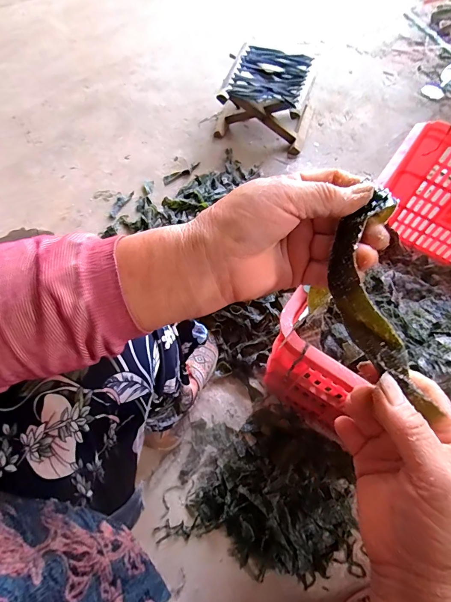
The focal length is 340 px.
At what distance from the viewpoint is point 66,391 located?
0.27 metres

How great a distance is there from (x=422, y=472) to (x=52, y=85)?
4.479 ft

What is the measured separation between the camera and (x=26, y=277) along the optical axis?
0.20 meters

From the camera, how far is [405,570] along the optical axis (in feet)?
0.56

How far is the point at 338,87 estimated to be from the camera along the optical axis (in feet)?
3.69

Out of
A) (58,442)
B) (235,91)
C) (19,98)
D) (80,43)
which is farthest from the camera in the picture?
(80,43)

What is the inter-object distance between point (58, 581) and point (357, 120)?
1.25 metres

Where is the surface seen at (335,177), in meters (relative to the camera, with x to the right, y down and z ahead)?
(0.070, -0.079, 0.215)

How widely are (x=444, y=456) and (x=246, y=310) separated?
0.52 m

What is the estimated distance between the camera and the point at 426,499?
0.16m

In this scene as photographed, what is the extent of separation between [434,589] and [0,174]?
1.13m

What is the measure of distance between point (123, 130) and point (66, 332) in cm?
94.2

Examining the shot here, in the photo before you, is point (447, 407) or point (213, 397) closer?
point (447, 407)

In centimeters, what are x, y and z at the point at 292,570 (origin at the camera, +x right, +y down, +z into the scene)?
(10.2, 41.4, 51.6)

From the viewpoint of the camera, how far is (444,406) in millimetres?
196

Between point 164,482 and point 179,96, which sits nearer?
point 164,482

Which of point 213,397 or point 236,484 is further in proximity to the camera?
point 213,397

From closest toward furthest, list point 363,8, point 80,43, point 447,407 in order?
point 447,407 < point 80,43 < point 363,8

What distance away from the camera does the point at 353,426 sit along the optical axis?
236 mm

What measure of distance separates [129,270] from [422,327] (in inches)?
18.19

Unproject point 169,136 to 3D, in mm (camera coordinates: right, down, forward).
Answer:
(-165, -484, 990)

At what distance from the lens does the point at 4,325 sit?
7.79 inches

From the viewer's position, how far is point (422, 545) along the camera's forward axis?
16.3cm
